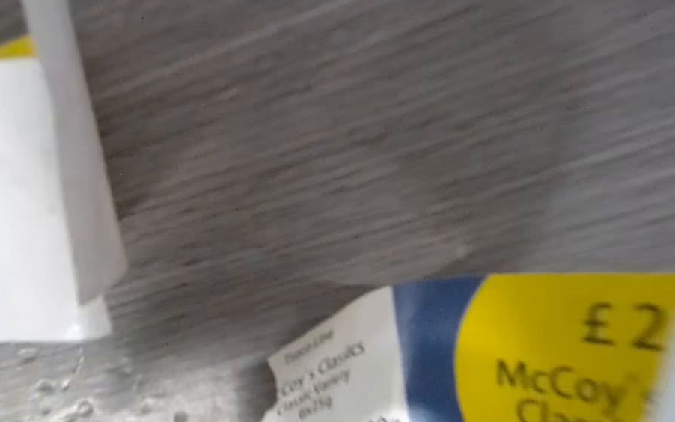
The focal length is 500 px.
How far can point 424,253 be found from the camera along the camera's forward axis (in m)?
0.107

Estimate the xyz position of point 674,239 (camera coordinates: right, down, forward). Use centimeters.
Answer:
(5.8, 0.6, 11.6)

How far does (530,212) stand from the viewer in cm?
10.9

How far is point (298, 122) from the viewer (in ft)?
0.312

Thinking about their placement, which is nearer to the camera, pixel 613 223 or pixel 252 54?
pixel 252 54

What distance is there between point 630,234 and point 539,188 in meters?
0.019

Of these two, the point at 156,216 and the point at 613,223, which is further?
the point at 613,223

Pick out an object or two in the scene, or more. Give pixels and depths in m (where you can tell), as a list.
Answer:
- table (343, 48): 0.095 m
- printed scrap (483, 400)

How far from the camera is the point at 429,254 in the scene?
10.7 cm

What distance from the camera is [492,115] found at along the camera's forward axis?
104 millimetres

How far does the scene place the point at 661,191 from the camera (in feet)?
0.371

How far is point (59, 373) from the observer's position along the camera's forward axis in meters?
0.097

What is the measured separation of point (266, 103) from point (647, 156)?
2.67 inches

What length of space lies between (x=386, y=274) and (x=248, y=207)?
30 millimetres

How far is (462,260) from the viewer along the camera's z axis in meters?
0.108

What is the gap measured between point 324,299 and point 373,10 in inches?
1.96

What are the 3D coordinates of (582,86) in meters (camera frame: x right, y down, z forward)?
(0.039, -0.019, 0.106)
